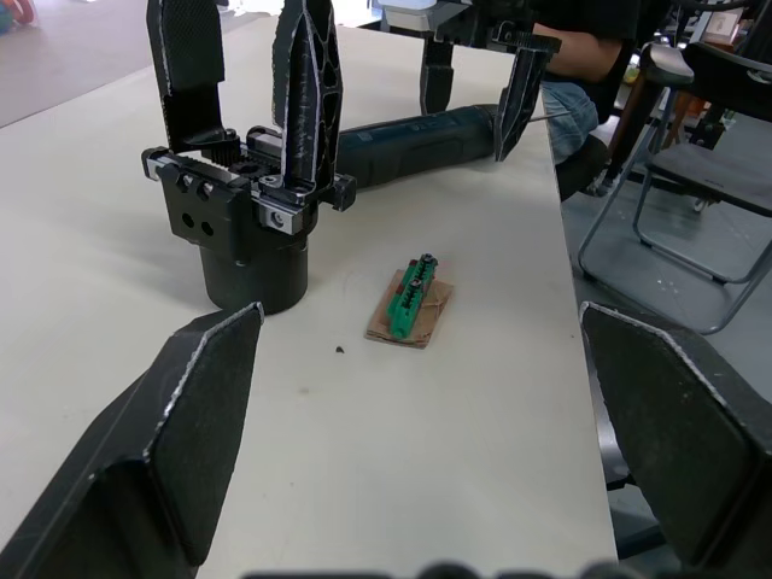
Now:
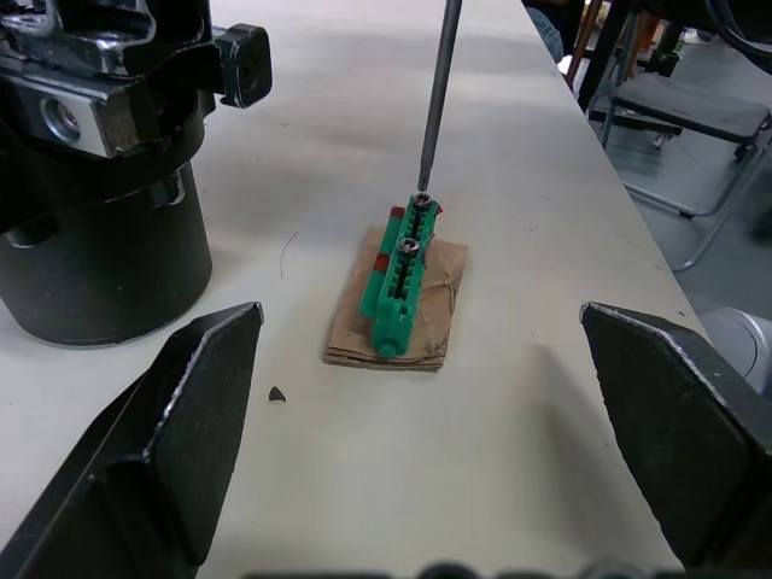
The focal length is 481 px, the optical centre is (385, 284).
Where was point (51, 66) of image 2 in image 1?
[273, 197]
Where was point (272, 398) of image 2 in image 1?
[337, 351]
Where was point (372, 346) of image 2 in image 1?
[390, 332]
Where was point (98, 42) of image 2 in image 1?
[297, 194]
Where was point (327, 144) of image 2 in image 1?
[378, 212]
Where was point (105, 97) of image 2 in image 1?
[296, 213]
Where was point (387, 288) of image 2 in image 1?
[401, 303]
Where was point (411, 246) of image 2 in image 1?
[417, 282]
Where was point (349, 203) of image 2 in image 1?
[387, 253]
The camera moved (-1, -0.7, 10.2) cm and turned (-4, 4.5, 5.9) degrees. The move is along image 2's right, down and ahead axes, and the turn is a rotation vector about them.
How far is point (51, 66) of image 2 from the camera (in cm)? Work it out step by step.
Match in image 1: (273, 197)
Lens distortion: small
Corrected for the turn = (273, 197) rotated by (4, -4.5, -5.9) degrees = (220, 174)
Parallax in x = 220 - 51 = 169 px
Pixels from centre = 220 - 385 = -165 px
Depth = (focal length · move right - pixels from centre · move ahead) / parallax = (481 · (-1) - (-165) · 10.2) / 169 = (-481 - (-1683)) / 169 = 1202 / 169 = 7.1 cm
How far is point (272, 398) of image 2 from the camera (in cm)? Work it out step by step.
Match in image 1: (337, 351)
Lens distortion: small
Corrected for the turn = (337, 351) rotated by (4, -4.5, -5.9) degrees = (305, 324)
Parallax in y = 324 - 398 = -74 px
Pixels from centre = 324 - 284 = 40 px
Depth = (focal length · move down - pixels from centre · move ahead) / parallax = (481 · (-0.7) - 40 · 10.2) / (-74) = (-336.7 - 408) / (-74) = -744.7 / (-74) = 10.1 cm
